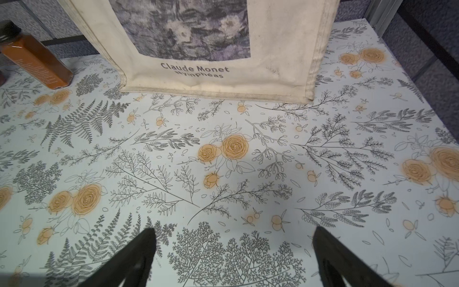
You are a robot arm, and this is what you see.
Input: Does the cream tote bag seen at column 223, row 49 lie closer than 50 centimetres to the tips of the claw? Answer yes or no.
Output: Yes
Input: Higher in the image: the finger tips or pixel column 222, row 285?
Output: The finger tips
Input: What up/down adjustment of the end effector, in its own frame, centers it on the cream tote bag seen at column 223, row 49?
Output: Up by 9.8 centimetres
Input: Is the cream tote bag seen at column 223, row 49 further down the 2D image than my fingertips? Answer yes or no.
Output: No
